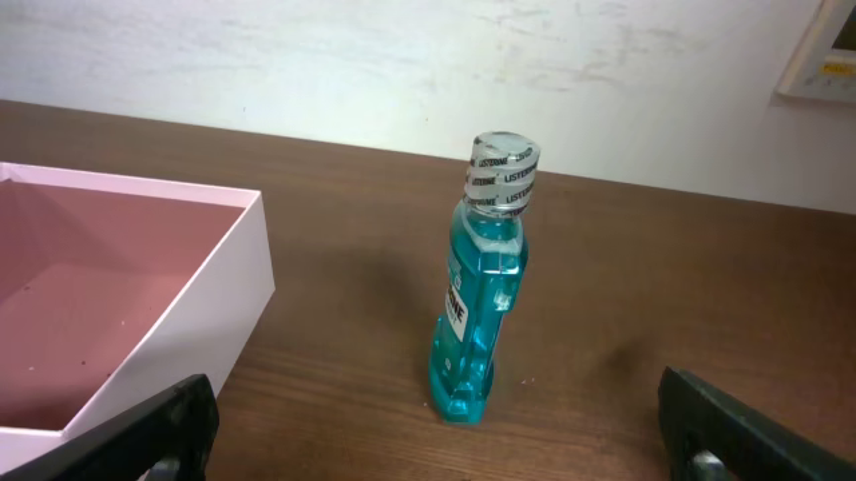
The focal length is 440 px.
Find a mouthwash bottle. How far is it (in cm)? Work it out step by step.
Location: (488, 253)
Endpoints: (449, 272), (519, 283)
Size in the image = √((519 − 449)² + (283 − 272)²) = 71 px
True size ≈ 3.6 cm
Depth = focal length × true size / size in the image = 440 × 3.6 / 71 = 22.3 cm
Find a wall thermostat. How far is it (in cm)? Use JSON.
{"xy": [819, 78], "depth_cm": 50.8}
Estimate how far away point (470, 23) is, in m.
0.53
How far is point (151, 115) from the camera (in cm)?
65.0
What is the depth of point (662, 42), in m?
0.52
